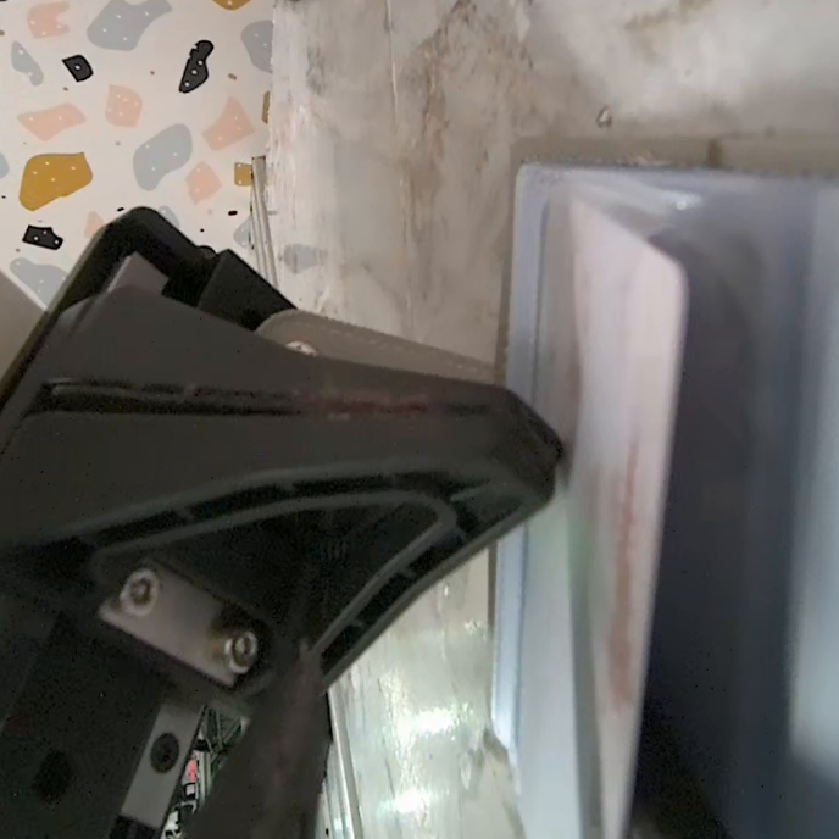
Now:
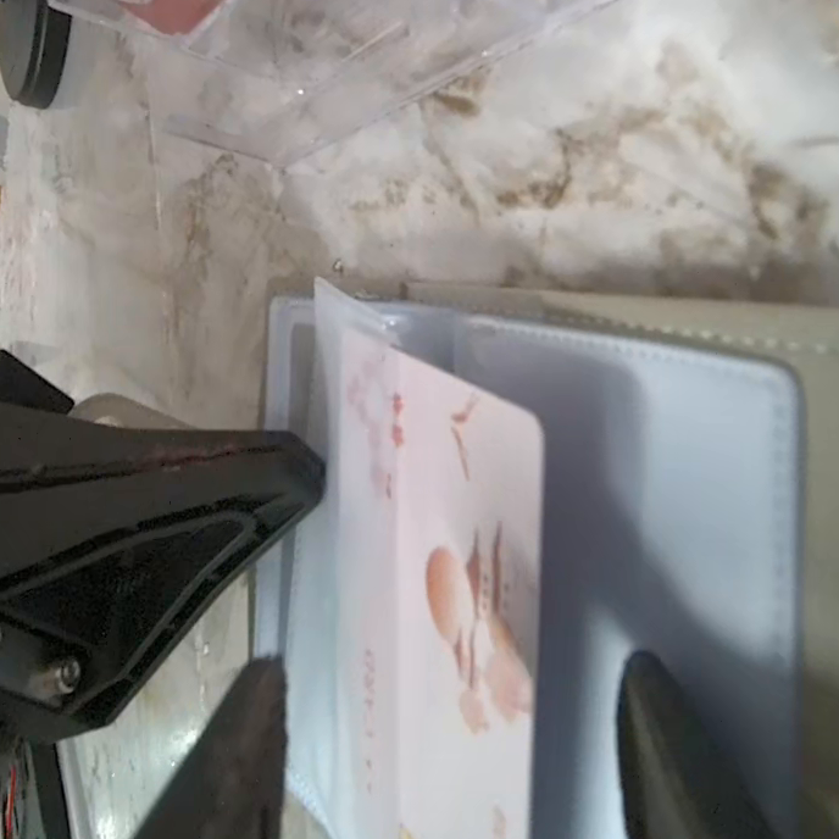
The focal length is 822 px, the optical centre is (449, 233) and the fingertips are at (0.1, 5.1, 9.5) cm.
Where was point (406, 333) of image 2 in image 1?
[700, 223]
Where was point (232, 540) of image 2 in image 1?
[427, 530]
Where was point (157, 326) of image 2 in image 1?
[396, 218]
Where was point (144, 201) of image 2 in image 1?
[381, 77]
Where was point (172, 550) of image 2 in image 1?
[366, 524]
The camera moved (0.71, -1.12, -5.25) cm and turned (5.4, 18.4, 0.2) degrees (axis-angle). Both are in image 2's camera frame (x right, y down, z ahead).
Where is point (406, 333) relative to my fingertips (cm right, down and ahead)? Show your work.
In image 1: (700, 223)
Lens distortion: small, but non-square pixels can throw off triangulation
Depth by eye ≈ 13.7 cm
Right of the camera = (x − centre x) × depth ÷ focal length = (406 − 449) × 13.7 ÷ 822 = -0.7 cm
Down from the camera = (y − centre y) × depth ÷ focal length = (333 − 233) × 13.7 ÷ 822 = 1.7 cm
Offset = (right, down, depth) − fingertips = (-0.7, 1.7, 13.7) − (0.1, 5.1, 9.5) = (-0.8, -3.4, 4.2) cm
Is that point where the fingertips would close? no
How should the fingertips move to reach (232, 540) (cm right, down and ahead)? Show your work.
In image 1: (427, 530)
Lens distortion: small, but non-square pixels can throw off triangulation
Depth by eye ≈ 15.9 cm
Right of the camera ≈ -4.2 cm
Down from the camera ≈ 5.6 cm
Offset = (right, down, depth) − fingertips = (-4.2, 5.6, 15.9) − (0.1, 5.1, 9.5) = (-4.3, 0.5, 6.4) cm
Is that point where the fingertips would close? no
